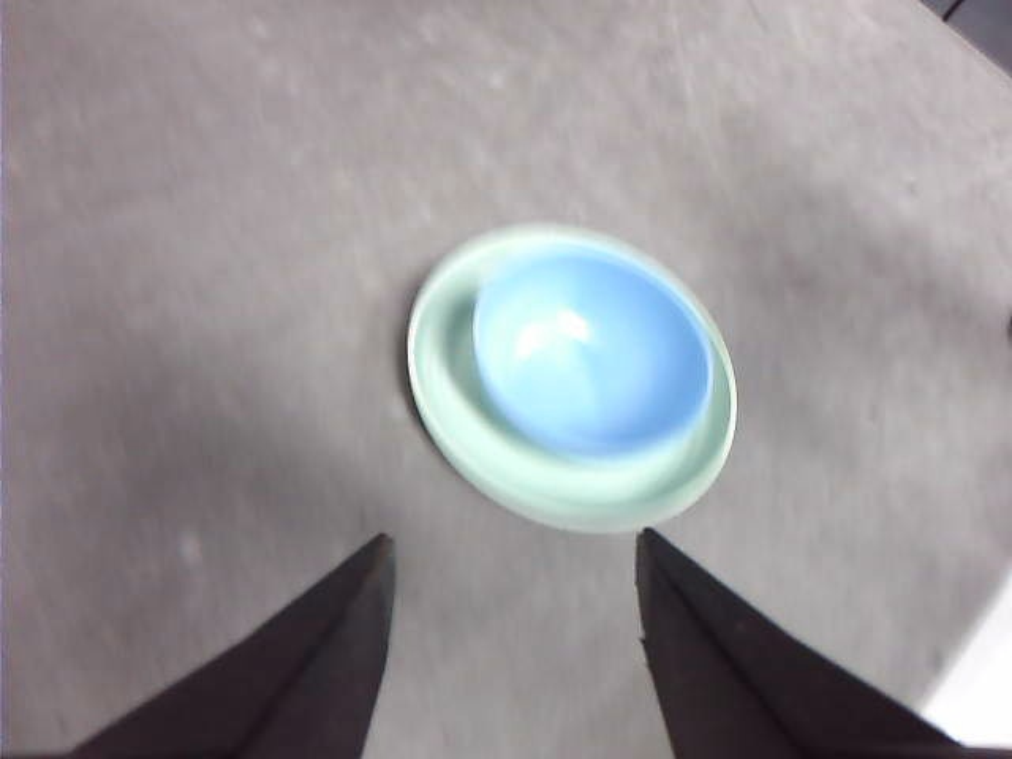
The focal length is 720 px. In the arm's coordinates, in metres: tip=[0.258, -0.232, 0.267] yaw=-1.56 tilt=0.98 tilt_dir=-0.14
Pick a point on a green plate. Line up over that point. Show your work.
Green plate: pixel (538, 483)
Going straight down, the gripper lands at: (405, 754)
Gap right in the picture ≈ 0.060 m
Gap up in the picture ≈ 0.133 m
Picture right, in the arm's axes = (cos(yaw), sin(yaw)) = (cos(-1.56), sin(-1.56)) = (0.011, -1.000)
Picture up, in the arm's axes = (-sin(yaw), cos(yaw)) = (1.000, 0.011)
Move = gap right × picture right + gap up × picture up = 0.060 × (0.011, -1.000) + 0.133 × (1.000, 0.011) = (0.134, -0.059) m
Goal = tip + move = (0.258, -0.232) + (0.134, -0.059) = (0.392, -0.291) m
Distance to move = √(0.134² + (-0.059)²) = 0.146 m
Lined up already (within 0.02 m)? 0.146 ≥ 0.02, so no
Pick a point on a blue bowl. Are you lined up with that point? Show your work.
Blue bowl: pixel (589, 353)
Going straight down, the gripper lands at: (405, 754)
Gap right in the picture ≈ 0.094 m
Gap up in the picture ≈ 0.225 m
Picture right, in the arm's axes = (cos(yaw), sin(yaw)) = (cos(-1.56), sin(-1.56)) = (0.011, -1.000)
Picture up, in the arm's axes = (-sin(yaw), cos(yaw)) = (1.000, 0.011)
Move = gap right × picture right + gap up × picture up = 0.094 × (0.011, -1.000) + 0.225 × (1.000, 0.011) = (0.226, -0.092) m
Goal = tip + move = (0.258, -0.232) + (0.226, -0.092) = (0.484, -0.324) m
Distance to move = √(0.226² + (-0.092)²) = 0.244 m
Lined up (within 0.02 m)? 0.244 ≥ 0.02, so no
